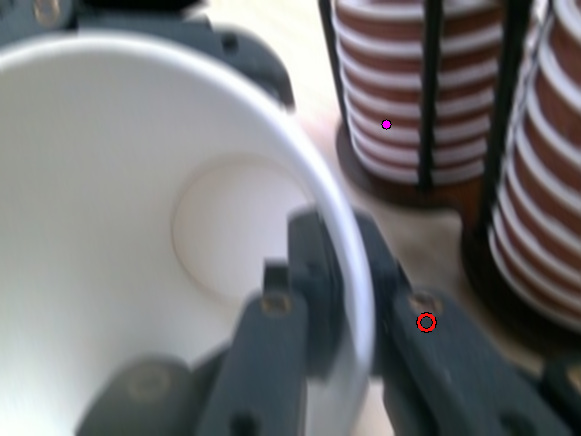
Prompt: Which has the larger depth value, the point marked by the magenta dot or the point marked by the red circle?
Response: The point marked by the magenta dot.

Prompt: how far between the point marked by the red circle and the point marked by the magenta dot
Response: Roughly 13.6 centimeters.

